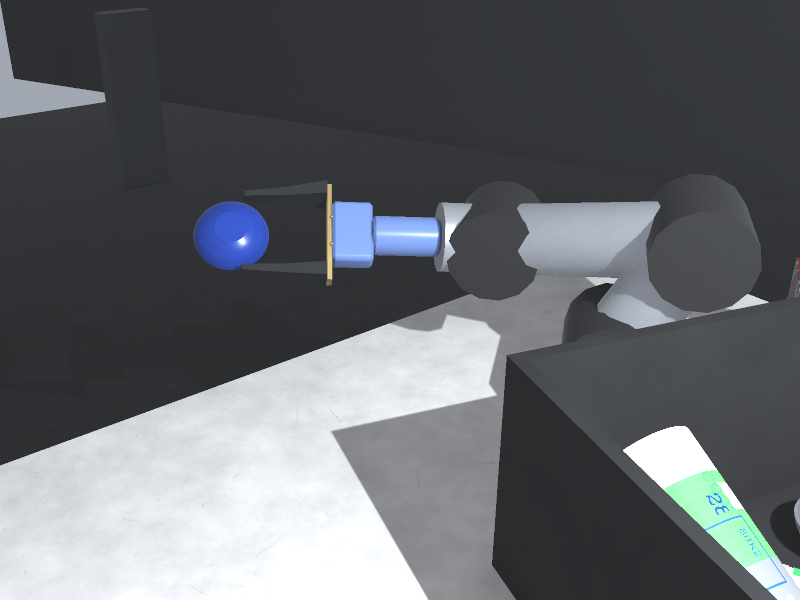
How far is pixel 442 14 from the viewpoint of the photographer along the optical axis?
395.9 cm

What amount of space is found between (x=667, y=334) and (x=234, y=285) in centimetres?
220.2

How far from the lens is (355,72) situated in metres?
4.265

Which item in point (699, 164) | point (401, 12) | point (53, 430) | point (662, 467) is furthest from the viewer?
point (401, 12)

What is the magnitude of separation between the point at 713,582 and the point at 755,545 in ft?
0.448

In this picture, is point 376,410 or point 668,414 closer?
point 668,414

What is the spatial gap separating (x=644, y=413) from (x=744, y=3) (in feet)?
10.037

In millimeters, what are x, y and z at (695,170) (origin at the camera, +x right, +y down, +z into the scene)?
(1206, -529, 3733)

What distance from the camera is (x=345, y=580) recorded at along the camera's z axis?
32.02 inches

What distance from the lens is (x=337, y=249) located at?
1.021 metres

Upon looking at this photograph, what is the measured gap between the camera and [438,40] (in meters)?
4.015

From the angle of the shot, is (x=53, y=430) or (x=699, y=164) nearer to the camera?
(x=53, y=430)

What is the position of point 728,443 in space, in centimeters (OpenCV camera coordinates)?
(31.1, 13.6, 86.6)

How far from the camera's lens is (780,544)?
856 millimetres

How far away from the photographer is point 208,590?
0.801m

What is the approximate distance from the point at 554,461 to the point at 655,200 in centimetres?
37.8

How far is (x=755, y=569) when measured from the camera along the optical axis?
630 millimetres

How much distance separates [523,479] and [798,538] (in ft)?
1.024

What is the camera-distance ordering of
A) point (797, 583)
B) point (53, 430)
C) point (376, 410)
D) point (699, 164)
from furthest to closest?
point (699, 164), point (53, 430), point (376, 410), point (797, 583)

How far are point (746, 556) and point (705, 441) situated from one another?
0.741 feet

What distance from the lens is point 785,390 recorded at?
865 mm

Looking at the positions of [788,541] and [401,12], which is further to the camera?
[401,12]

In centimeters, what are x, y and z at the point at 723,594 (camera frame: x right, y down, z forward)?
(18.4, 16.8, 52.1)
